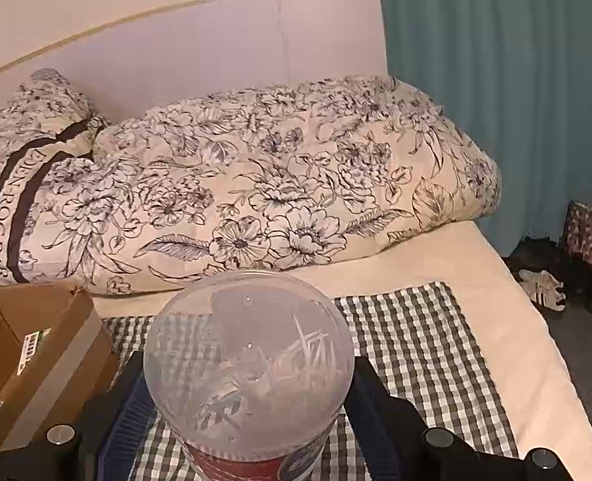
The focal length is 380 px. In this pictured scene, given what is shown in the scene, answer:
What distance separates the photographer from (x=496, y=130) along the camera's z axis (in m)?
1.31

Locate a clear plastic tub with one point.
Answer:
(252, 354)

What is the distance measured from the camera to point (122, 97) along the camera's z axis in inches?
48.60

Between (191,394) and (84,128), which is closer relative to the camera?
(191,394)

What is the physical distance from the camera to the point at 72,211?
2.087 feet

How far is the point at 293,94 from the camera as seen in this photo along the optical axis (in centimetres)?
87.2

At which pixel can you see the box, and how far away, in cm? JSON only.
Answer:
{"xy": [46, 342], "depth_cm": 35.5}

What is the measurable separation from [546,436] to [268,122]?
78.4 cm

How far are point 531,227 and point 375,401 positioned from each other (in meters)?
1.82

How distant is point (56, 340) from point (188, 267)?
0.959 feet

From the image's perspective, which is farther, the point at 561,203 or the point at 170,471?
the point at 561,203

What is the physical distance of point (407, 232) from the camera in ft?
2.27

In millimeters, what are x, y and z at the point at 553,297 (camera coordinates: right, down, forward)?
(1051, 211, 1288)

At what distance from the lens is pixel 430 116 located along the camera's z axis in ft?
2.61

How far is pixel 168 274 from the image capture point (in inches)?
25.23

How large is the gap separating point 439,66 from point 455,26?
0.557 feet

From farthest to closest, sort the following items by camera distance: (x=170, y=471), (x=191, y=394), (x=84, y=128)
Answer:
1. (x=84, y=128)
2. (x=170, y=471)
3. (x=191, y=394)

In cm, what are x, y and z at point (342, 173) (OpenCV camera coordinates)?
(8.6, -12.2, 69.7)

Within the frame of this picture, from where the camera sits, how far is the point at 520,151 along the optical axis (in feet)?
4.43
